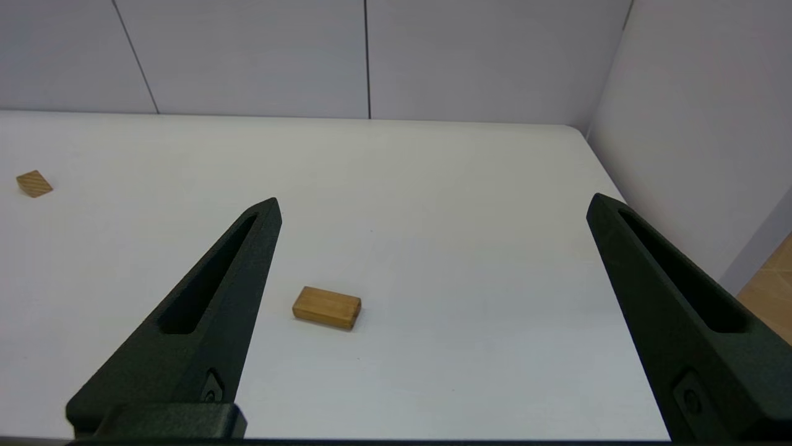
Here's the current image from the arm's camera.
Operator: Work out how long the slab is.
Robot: 5.6 cm
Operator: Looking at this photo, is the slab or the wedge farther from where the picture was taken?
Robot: the wedge
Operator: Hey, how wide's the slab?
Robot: 2.9 cm
